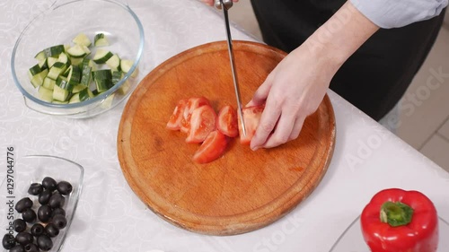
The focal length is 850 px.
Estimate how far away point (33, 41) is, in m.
1.360
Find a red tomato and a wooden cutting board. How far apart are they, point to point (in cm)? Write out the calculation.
Red tomato: at (201, 124), depth: about 122.4 cm
Wooden cutting board: at (239, 169), depth: about 119.3 cm
Difference across the image: about 8.3 cm
Depth difference = 122.4 - 119.3 = 3.1 cm
Total distance = sqrt(difference across the image^2 + depth difference^2) = sqrt(8.3^2 + 3.1^2) = 8.9 cm
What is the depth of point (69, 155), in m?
1.269
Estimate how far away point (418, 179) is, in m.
1.148
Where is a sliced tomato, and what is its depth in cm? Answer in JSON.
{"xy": [250, 122], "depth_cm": 120.6}
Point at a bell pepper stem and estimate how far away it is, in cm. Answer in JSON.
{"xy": [396, 213], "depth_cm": 101.4}
